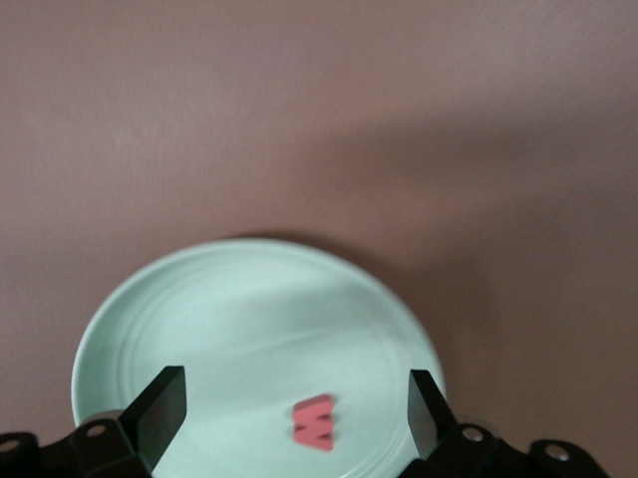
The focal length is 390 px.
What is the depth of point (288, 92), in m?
0.188
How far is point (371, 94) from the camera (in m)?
0.188
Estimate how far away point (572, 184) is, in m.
0.199
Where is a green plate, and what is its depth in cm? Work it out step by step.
Pixel: (273, 324)
Endpoints: (76, 358), (437, 358)
Apparent span = 437 - 76 = 361 px
Physical span ~ 18.5 cm
Distance = focal length * physical span / apparent span = 390 * 18.5 / 361 = 20.0 cm
